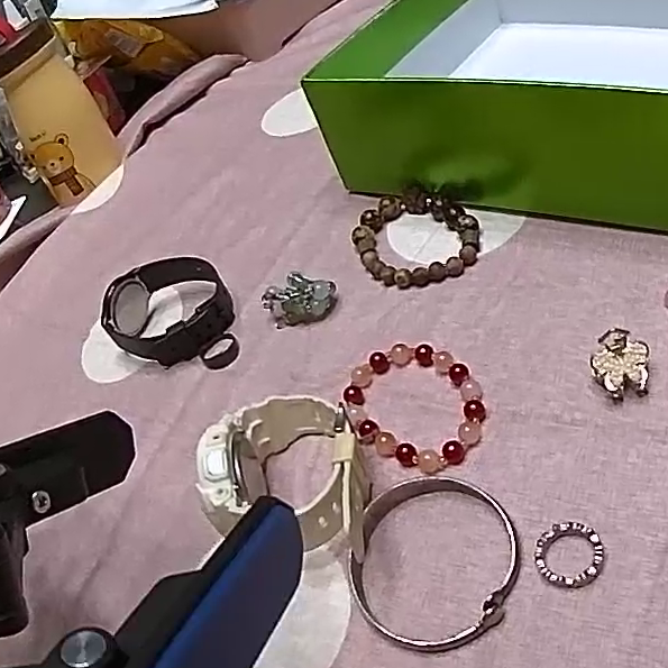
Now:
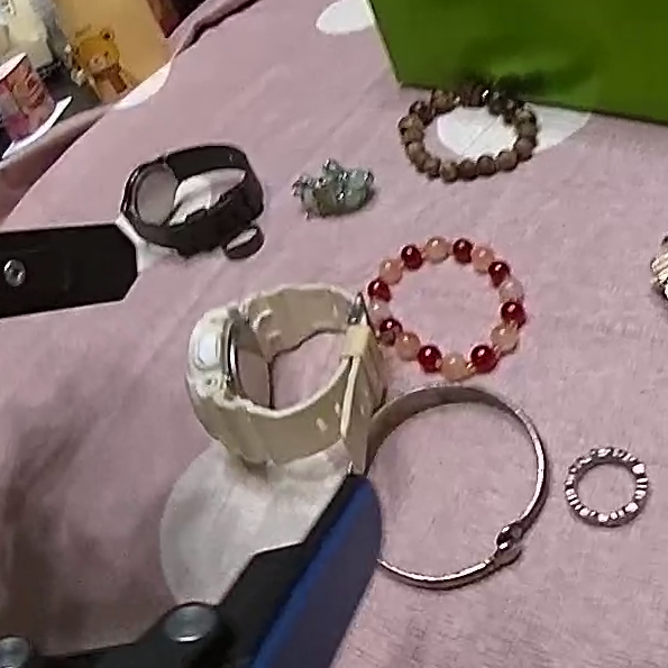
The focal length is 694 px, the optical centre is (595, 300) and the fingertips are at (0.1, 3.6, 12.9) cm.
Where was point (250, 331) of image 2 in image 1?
[246, 440]
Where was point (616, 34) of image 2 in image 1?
[543, 144]
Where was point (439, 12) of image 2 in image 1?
[379, 124]
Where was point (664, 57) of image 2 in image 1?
[587, 166]
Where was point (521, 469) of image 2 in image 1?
[495, 546]
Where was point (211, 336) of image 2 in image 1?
[217, 451]
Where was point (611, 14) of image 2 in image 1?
[536, 127]
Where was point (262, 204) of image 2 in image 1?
[233, 314]
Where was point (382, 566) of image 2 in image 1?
[386, 636]
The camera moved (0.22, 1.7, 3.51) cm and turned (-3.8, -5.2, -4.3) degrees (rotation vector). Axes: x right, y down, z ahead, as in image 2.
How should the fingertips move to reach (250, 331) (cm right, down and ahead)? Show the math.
In image 1: (246, 440)
Lens distortion: too large to triangulate
Depth ≈ 20.8 cm
Right of the camera ≈ -11.4 cm
Down from the camera ≈ 1.0 cm
From the fingertips = (right, down, depth) - fingertips = (-11.4, 1.0, 20.8) - (0.1, 3.6, 12.9) = (-11.5, -2.6, 7.9) cm
If I closed now, would that point be between the fingertips? no
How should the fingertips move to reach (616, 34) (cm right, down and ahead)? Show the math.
In image 1: (543, 144)
Lens distortion: too large to triangulate
Depth ≈ 25.2 cm
Right of the camera ≈ 0.8 cm
Down from the camera ≈ -10.2 cm
From the fingertips = (right, down, depth) - fingertips = (0.8, -10.2, 25.2) - (0.1, 3.6, 12.9) = (0.7, -13.8, 12.3) cm
If I closed now, would that point be between the fingertips? no
